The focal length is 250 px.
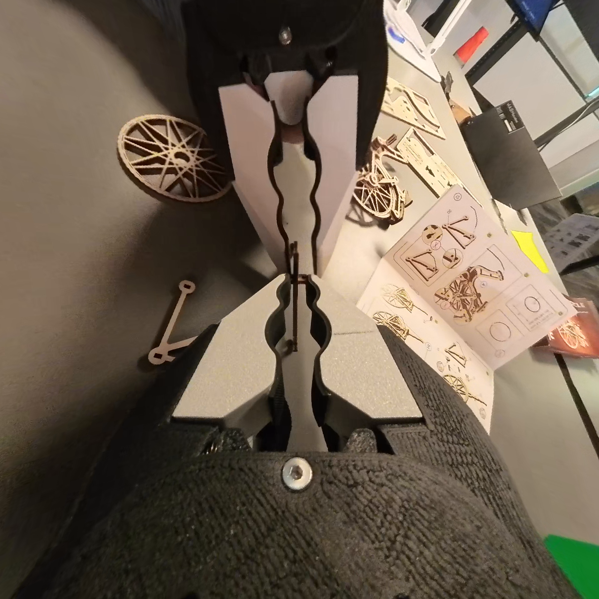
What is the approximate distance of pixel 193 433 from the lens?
0.06 metres

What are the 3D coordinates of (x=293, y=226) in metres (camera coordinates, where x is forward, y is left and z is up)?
(0.190, 0.005, 0.055)

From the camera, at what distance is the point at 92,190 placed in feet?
0.43

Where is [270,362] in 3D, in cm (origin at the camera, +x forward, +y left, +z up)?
(8.0, 0.9, -2.0)

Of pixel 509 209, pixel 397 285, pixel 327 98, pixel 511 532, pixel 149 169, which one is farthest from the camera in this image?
pixel 509 209

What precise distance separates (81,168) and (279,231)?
0.352 ft

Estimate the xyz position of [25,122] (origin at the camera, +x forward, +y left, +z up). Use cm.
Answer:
(12.6, 13.8, 8.9)

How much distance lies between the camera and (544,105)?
3.02 metres

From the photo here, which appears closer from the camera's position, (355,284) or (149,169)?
(149,169)

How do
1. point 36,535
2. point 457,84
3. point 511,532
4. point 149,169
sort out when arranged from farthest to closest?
1. point 457,84
2. point 149,169
3. point 36,535
4. point 511,532

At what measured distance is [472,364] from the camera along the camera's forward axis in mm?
238

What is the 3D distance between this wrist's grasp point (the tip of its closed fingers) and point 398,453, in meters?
0.11

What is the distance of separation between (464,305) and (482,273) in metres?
0.03

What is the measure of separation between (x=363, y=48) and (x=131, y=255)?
5.82 inches

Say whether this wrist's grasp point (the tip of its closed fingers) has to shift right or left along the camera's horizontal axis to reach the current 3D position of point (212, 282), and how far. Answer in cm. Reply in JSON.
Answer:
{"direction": "left", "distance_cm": 5.0}

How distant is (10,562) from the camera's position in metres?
0.08

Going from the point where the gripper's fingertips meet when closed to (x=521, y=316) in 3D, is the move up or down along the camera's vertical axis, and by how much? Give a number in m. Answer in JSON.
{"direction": "down", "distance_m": 0.029}

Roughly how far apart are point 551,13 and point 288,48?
3978 millimetres

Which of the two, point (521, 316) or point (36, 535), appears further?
point (521, 316)

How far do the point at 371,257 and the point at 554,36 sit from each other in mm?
4080

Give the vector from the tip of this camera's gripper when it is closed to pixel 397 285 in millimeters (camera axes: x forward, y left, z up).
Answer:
(72, -88, -1)

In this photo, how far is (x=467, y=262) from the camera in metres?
0.23

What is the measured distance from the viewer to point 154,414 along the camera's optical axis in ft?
0.21

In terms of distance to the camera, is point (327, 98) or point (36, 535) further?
point (327, 98)

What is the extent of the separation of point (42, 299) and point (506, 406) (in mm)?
353

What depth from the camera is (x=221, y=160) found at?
0.426 ft

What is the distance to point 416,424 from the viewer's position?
0.06 meters
